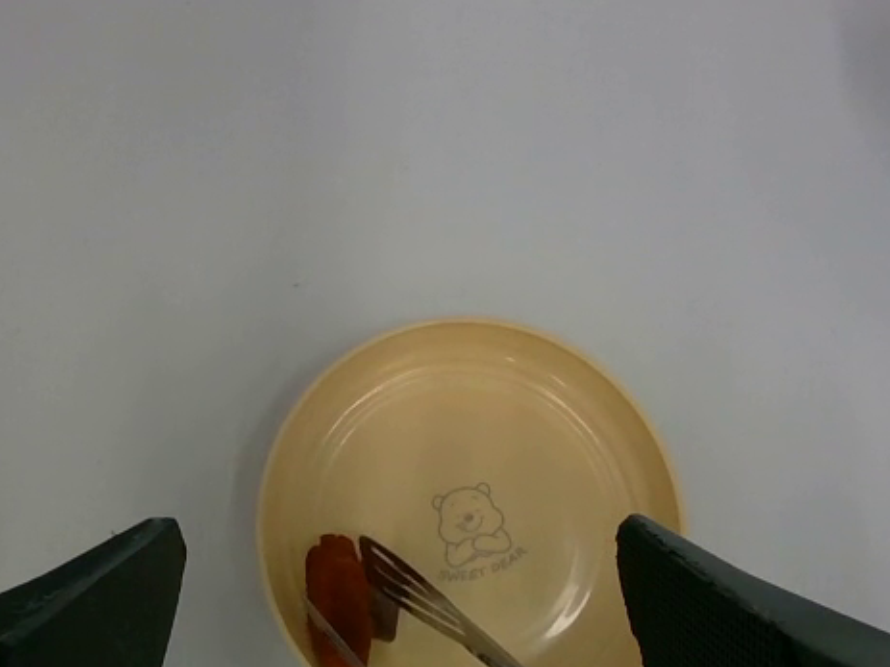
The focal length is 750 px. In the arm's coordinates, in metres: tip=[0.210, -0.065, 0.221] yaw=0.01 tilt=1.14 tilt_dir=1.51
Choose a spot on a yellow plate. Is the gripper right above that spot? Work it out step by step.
Yellow plate: pixel (466, 443)
Going straight down, the gripper lands at: (340, 592)
Gap right in the image ≈ 0.062 m
Gap up in the image ≈ 0.074 m
Image right, in the arm's axes = (cos(yaw), sin(yaw)) = (cos(0.01), sin(0.01)) = (1.000, 0.010)
Image up, in the arm's axes = (-sin(yaw), cos(yaw)) = (-0.010, 1.000)
Move = gap right × image right + gap up × image up = 0.062 × (1.000, 0.010) + 0.074 × (-0.010, 1.000) = (0.061, 0.075) m
Target = tip + move = (0.210, -0.065) + (0.061, 0.075) = (0.271, 0.010) m
Length of the move = √(0.061² + 0.075²) = 0.097 m
Lined up (within 0.02 m)? 0.097 ≥ 0.02, so no
